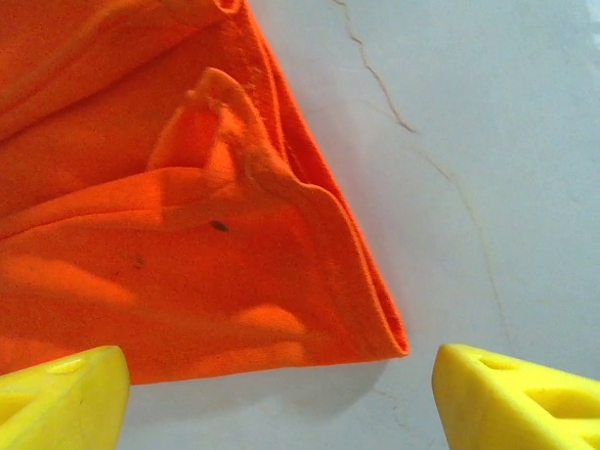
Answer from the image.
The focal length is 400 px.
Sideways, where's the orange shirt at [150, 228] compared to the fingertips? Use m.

Left 0.052 m

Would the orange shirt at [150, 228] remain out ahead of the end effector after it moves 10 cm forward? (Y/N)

N

